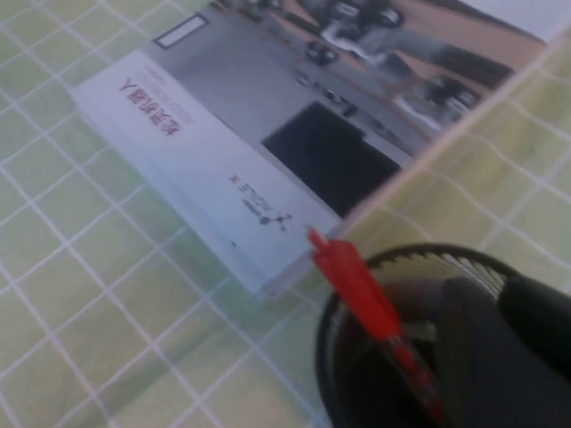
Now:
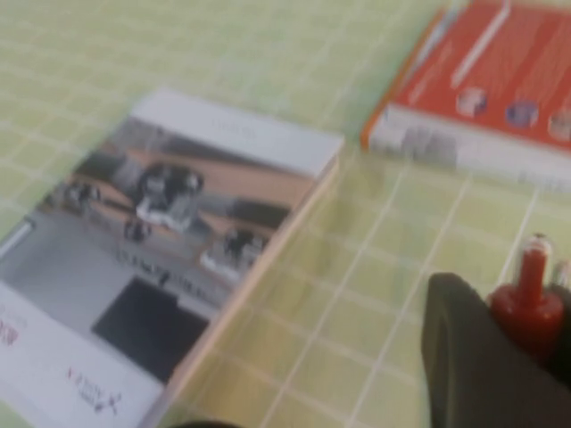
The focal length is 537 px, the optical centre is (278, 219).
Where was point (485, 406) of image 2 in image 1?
on the gripper
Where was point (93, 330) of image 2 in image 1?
[264, 144]
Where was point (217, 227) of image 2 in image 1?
[417, 71]
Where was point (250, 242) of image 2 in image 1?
[456, 96]
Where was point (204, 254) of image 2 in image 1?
[400, 97]
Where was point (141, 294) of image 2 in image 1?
[321, 122]
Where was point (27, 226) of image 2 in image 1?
[198, 20]
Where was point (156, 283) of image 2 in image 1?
[339, 114]
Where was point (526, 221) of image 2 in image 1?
out of view
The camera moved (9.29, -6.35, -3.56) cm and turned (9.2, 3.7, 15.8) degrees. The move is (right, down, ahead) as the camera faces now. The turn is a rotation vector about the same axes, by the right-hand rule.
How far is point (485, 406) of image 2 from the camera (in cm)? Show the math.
Match in image 1: it moves with the camera, so can't triangulate
Estimated depth ≈ 4.9 cm
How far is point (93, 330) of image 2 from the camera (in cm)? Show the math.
Match in image 1: (264, 144)
Lens distortion: small
Without the rotation = (264, 144) rotated by (-9.2, -3.7, -15.8) degrees = (222, 241)
Shift in x = 222 - 93 = 129 px
Pixels from centre = 222 - 278 = -56 px
Depth = (focal length * move right - pixels from centre * move ahead) / shift = (537 * 9.29 - (-56) * (-3.56)) / 129 = (4988.73 - 199.36) / 129 = 4789.37 / 129 = 37.1 cm
